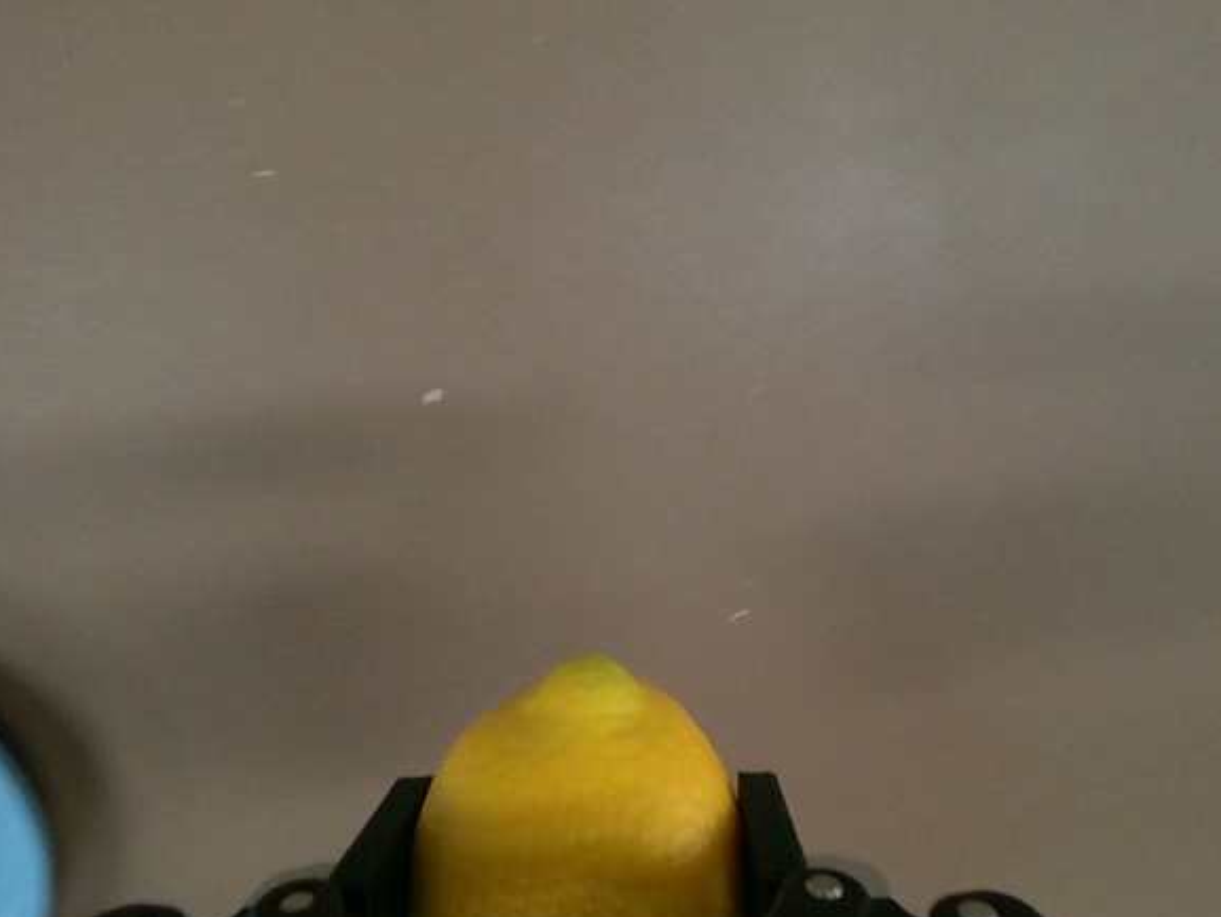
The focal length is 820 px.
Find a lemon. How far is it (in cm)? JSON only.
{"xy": [575, 850], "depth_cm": 12.0}
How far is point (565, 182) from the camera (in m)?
0.310
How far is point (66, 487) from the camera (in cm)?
31.8
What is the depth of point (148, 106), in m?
0.290
